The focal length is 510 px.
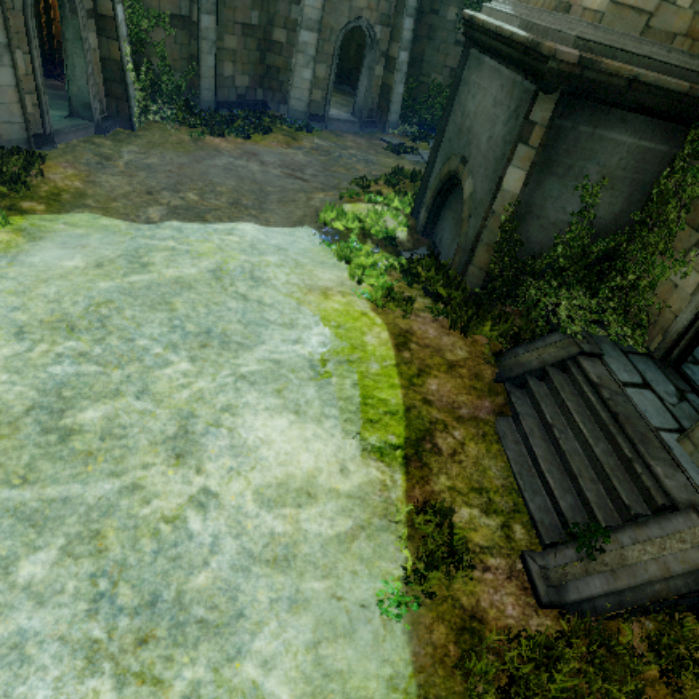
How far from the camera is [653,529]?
628 cm

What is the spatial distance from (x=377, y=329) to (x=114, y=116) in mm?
12222

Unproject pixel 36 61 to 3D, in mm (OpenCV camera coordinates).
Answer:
(-7685, -7051, 12885)

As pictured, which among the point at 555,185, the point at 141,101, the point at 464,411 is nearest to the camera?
the point at 464,411

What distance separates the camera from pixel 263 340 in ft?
27.7

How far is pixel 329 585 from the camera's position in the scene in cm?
574

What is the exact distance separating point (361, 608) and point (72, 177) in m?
12.0

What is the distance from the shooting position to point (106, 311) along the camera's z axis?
26.7 ft

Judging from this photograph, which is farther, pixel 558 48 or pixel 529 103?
pixel 529 103

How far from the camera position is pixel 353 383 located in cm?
810

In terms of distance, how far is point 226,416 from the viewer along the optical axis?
6982 mm

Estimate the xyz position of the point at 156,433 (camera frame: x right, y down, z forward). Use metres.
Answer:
(-2.44, 1.07, 6.52)

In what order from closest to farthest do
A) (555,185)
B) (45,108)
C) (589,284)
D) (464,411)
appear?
(464,411) → (555,185) → (589,284) → (45,108)

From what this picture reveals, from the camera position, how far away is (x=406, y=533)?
630 centimetres

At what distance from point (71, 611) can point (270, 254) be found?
7619mm

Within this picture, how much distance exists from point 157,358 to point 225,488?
7.84ft

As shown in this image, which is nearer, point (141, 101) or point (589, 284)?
point (589, 284)

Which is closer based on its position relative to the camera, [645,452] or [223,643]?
[223,643]

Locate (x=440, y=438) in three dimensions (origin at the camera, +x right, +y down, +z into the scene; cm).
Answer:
(139, 137, 781)

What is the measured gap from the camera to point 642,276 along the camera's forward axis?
9650mm

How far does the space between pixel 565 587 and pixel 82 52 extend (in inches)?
664

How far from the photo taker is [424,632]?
556cm

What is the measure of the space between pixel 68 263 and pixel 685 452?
10.5 meters
